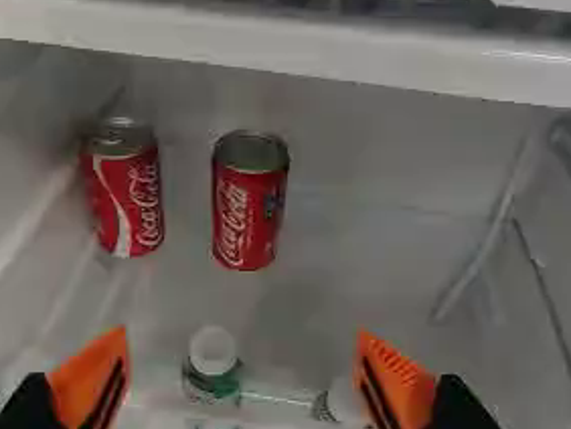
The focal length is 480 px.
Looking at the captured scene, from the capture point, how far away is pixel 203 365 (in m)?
0.38

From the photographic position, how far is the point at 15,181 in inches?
11.54

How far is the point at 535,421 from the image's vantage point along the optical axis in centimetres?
38.3

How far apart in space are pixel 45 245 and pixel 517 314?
406 millimetres

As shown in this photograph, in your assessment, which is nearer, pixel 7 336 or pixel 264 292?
pixel 7 336

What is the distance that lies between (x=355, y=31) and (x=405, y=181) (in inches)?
13.78

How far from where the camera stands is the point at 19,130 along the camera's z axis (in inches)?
11.48

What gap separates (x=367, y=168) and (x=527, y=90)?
1.063ft

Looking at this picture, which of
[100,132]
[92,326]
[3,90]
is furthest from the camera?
[92,326]

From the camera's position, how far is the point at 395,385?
153 millimetres

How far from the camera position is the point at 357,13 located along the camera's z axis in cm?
15.2

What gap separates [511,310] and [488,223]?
0.09 metres

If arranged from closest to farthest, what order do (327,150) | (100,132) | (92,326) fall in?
(100,132), (92,326), (327,150)

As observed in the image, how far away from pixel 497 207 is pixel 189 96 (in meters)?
0.32

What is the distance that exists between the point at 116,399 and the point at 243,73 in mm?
332

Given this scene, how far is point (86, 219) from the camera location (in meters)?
0.40

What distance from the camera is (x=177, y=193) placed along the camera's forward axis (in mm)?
512

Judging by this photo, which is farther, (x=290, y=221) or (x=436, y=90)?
(x=290, y=221)

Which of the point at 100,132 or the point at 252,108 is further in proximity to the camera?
the point at 252,108

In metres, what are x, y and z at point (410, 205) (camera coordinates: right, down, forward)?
(0.125, -0.007, 0.503)

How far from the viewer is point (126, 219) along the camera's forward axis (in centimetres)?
37.1

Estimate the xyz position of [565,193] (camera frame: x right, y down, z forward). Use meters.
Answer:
(0.225, -0.015, 0.412)

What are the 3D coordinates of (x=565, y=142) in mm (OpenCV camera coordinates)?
(228, -57, 421)
